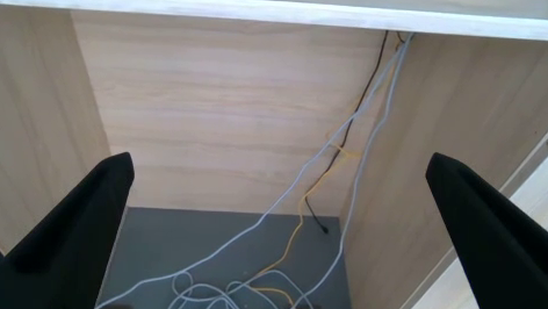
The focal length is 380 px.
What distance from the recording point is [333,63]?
0.95 metres

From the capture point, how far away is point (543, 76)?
1.661 ft

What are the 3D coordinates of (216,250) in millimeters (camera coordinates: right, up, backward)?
(-185, -310, -1228)

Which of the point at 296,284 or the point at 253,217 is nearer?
the point at 296,284

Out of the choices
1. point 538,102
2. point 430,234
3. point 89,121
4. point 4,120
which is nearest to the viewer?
point 538,102

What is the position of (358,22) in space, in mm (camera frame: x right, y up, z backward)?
(75, 118, -362)

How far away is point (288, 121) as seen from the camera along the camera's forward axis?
3.522 feet

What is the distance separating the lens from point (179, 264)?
1189 mm

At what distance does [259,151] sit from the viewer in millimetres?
1151

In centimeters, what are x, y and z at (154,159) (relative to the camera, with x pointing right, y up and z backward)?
(-36.4, -1.8, -117.3)

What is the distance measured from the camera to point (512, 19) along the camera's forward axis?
0.37 metres

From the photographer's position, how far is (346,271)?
1.22 m

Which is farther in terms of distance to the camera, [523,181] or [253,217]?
[253,217]

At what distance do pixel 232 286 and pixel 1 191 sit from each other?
2.306ft

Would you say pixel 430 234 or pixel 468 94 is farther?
pixel 430 234

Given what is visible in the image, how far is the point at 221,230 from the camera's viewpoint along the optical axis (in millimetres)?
1282

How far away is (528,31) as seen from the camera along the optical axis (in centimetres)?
37.2

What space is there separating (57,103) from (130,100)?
0.721 feet

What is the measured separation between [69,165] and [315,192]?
28.60 inches

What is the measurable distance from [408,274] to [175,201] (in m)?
0.80

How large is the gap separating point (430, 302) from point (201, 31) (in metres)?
0.75

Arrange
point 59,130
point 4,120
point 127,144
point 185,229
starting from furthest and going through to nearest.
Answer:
point 185,229 → point 127,144 → point 59,130 → point 4,120

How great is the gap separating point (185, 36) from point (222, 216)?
2.095ft
